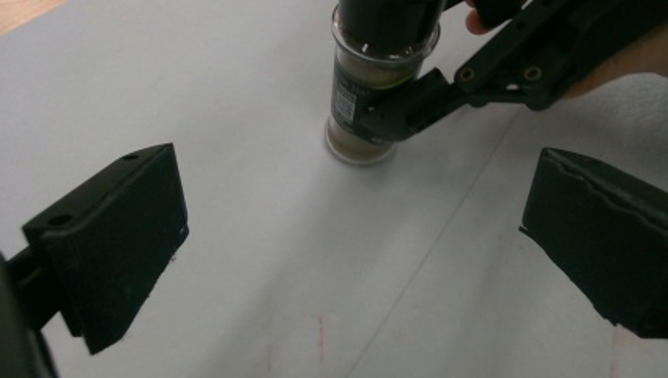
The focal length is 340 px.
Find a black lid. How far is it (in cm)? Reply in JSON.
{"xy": [391, 24], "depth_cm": 11.3}
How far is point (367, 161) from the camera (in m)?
0.187
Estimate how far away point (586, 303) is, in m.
0.163
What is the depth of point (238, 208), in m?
0.175
